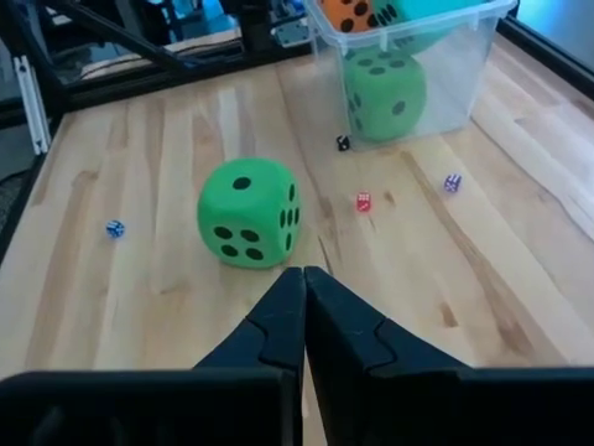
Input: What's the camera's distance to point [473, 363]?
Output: 30.9 cm
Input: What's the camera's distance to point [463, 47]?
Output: 41.3 cm
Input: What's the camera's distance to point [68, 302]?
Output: 39.3 cm
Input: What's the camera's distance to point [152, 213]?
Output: 46.9 cm
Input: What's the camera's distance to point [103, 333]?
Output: 36.5 cm
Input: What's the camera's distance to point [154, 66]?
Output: 68.5 cm
